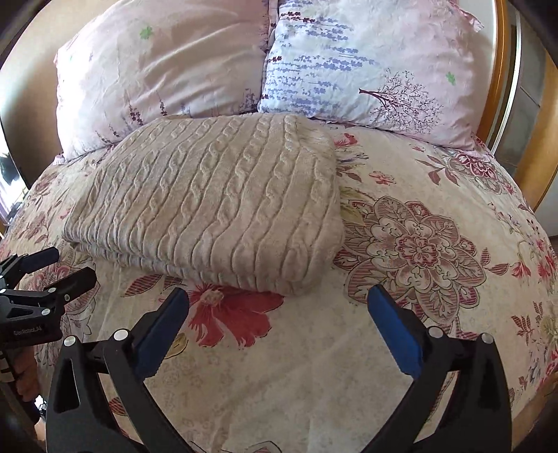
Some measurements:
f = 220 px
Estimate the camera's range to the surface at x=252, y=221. ~0.122 meters
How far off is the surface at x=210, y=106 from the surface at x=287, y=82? ~0.130 meters
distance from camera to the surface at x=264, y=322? ~0.119 meters
